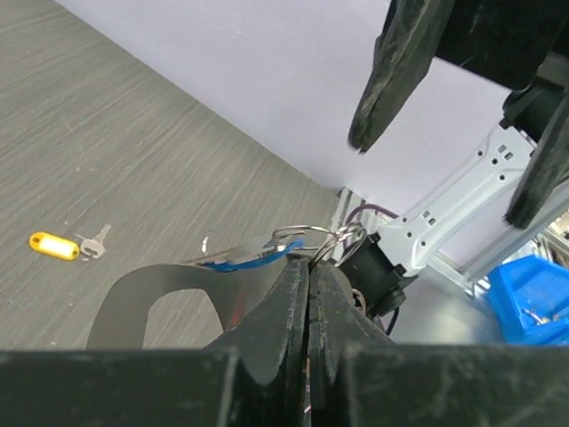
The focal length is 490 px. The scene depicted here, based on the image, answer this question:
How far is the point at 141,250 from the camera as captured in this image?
58.2 cm

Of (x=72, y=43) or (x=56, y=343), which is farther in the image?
(x=72, y=43)

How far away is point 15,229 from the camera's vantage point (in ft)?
1.697

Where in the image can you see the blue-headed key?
(253,259)

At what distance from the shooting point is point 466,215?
20.58 inches

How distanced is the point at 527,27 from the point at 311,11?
0.634 meters

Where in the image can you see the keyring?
[123,299]

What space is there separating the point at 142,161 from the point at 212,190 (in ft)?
0.341

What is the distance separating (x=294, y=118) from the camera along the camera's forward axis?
84.8 centimetres

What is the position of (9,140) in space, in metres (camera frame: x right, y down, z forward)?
(-0.321, -0.086, 0.591)

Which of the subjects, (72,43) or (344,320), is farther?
(72,43)

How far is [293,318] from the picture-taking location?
97mm

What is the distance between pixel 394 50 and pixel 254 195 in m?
0.633

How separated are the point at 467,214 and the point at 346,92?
1.163ft

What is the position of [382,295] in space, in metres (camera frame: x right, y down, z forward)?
(0.113, 0.094, 0.558)

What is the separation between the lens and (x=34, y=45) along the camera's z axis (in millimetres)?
727

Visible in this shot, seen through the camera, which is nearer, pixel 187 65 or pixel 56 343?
pixel 56 343

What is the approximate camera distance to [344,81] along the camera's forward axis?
2.595 feet

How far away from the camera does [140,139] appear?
2.334 ft
